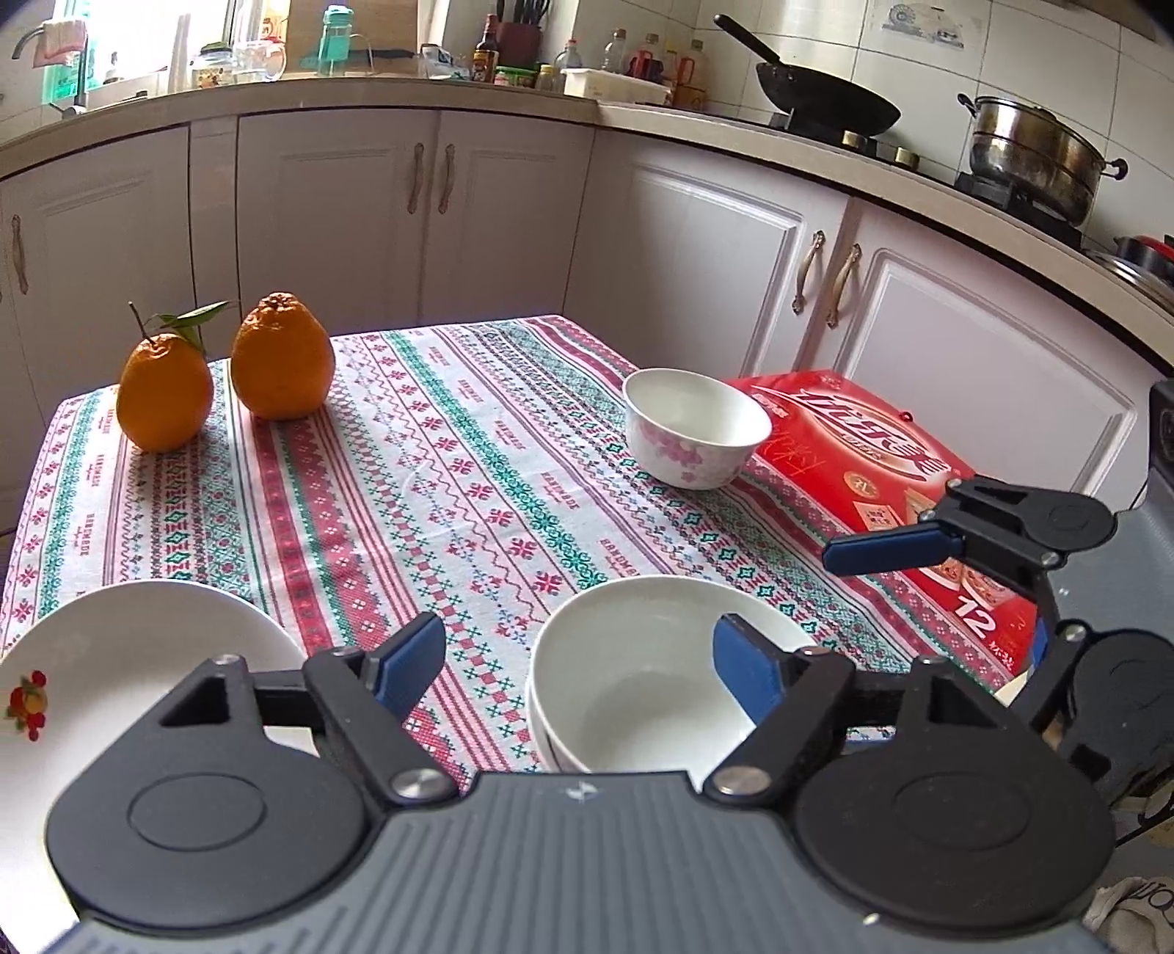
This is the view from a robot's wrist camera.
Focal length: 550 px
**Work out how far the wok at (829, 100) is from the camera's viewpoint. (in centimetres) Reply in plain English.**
From the lens, the wok at (829, 100) is about 74.2 centimetres away.

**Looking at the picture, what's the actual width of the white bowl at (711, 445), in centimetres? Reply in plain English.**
The true width of the white bowl at (711, 445) is 8.7 centimetres.

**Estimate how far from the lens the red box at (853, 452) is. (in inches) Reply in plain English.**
The red box at (853, 452) lies at roughly 20.0 inches from the camera.

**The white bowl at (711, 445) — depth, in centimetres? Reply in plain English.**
The white bowl at (711, 445) appears at a camera distance of 33.2 centimetres.

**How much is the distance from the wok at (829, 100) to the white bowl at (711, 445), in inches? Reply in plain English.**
Taking depth into account, the wok at (829, 100) and the white bowl at (711, 445) are 35.2 inches apart.

